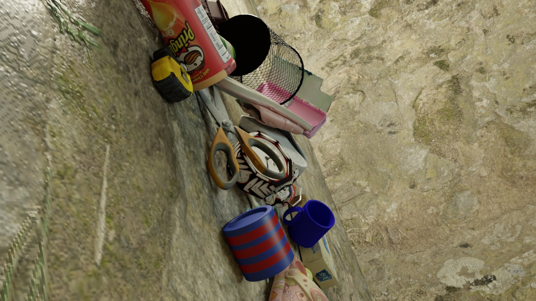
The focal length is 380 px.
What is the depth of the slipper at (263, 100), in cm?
83.0
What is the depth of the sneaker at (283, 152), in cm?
81.8
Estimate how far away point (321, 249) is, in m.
1.000
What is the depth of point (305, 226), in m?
0.858
